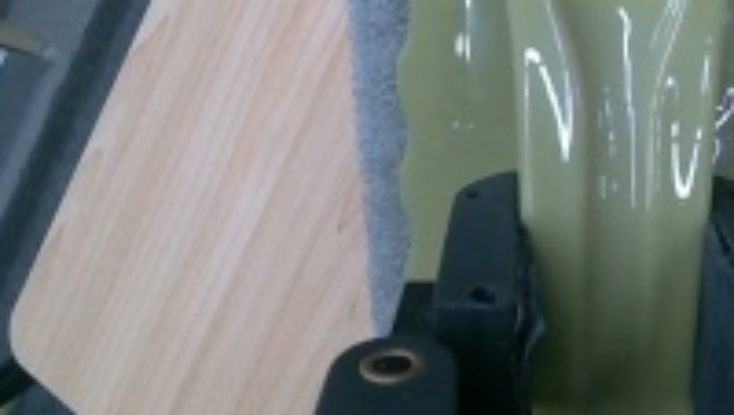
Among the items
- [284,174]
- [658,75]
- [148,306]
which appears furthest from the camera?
[148,306]

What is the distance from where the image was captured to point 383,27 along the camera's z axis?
12.2cm

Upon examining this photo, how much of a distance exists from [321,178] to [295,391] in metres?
0.103

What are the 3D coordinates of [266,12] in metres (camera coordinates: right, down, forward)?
(-0.051, -0.102, 0.436)

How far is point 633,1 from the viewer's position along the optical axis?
84mm

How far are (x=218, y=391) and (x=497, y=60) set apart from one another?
352mm

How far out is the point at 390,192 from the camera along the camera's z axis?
5.40 inches

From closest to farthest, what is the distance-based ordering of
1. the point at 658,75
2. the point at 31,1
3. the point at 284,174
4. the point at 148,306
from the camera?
1. the point at 658,75
2. the point at 284,174
3. the point at 148,306
4. the point at 31,1

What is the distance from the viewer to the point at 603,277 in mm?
89

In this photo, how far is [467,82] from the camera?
10.6cm

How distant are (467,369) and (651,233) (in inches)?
1.10

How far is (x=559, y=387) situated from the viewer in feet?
0.305

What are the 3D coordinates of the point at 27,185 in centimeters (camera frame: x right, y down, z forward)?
(-55.9, -3.8, 147.8)

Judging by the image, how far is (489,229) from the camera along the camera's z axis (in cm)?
8.9

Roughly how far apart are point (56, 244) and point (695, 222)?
0.467 metres

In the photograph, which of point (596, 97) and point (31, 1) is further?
point (31, 1)

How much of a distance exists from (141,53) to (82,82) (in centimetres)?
103.5

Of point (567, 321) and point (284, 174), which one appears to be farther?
point (284, 174)

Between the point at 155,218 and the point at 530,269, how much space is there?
0.394m

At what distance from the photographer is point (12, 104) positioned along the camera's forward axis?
1.497 metres

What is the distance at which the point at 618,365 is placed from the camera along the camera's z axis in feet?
0.297

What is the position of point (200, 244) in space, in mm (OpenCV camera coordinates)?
(-84, 19, 441)
